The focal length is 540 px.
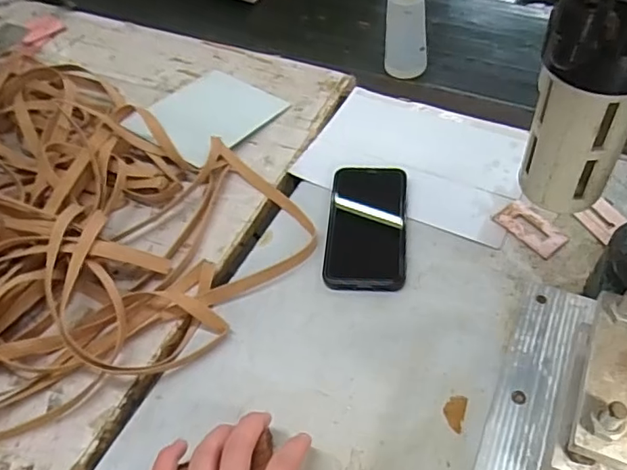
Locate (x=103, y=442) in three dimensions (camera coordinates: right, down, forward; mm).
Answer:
(-161, 162, 432)

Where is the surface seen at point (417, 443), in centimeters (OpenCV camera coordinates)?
(8.0, 15.9, 39.5)

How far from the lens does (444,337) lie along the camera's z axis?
0.452 m

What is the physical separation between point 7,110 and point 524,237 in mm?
576

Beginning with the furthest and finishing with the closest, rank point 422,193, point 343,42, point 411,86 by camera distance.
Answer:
point 343,42, point 411,86, point 422,193

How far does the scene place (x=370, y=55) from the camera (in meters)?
0.751

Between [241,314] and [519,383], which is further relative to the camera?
[241,314]

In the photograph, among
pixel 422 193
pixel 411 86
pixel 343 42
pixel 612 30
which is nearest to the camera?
pixel 612 30

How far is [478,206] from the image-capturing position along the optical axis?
539mm

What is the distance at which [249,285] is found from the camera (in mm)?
507

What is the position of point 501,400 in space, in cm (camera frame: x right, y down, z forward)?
(12.3, 10.7, 33.4)

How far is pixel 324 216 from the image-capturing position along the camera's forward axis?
54.3cm

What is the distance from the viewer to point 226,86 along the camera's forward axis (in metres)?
0.694

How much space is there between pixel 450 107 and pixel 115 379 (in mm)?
472

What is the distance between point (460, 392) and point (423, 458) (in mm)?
63

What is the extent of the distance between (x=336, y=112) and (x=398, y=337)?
1.005ft

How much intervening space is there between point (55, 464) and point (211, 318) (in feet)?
0.515

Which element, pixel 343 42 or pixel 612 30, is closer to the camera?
pixel 612 30

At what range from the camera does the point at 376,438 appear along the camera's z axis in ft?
1.313

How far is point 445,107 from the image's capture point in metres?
0.651

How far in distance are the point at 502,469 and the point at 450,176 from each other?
333 millimetres

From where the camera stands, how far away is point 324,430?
0.410m

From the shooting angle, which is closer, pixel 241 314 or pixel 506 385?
pixel 506 385
